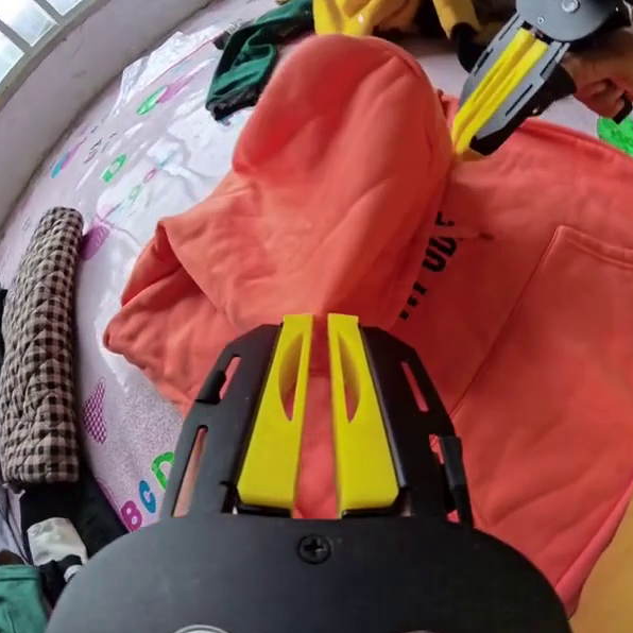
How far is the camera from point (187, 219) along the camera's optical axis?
0.280 meters

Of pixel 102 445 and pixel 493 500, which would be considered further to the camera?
pixel 102 445

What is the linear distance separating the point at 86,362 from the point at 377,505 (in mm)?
500

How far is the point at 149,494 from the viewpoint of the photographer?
278 mm

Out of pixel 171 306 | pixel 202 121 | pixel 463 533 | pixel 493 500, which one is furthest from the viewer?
pixel 202 121

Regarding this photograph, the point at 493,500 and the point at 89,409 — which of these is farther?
the point at 89,409

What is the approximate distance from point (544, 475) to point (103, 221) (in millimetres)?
779

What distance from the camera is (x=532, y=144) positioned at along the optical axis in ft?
0.870

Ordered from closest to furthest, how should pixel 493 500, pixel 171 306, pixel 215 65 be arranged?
pixel 493 500 → pixel 171 306 → pixel 215 65

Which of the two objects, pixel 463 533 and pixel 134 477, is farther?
pixel 134 477

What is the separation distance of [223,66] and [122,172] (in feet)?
1.137

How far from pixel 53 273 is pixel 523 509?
701mm

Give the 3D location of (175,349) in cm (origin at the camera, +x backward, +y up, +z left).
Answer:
(-28.9, -3.4, 14.7)

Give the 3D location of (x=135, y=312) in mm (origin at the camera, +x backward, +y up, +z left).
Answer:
(-307, 5, 209)

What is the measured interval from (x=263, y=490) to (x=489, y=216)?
30.4 cm

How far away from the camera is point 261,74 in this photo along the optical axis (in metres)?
0.473

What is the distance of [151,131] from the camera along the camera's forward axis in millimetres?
582

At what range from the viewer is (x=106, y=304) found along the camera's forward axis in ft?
1.341

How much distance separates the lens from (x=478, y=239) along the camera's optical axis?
0.257 meters

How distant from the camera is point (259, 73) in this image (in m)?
0.480

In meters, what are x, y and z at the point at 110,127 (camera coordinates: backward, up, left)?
(-0.723, 0.625, 0.667)

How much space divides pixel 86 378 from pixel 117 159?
0.565 meters

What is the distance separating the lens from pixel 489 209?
0.857 feet
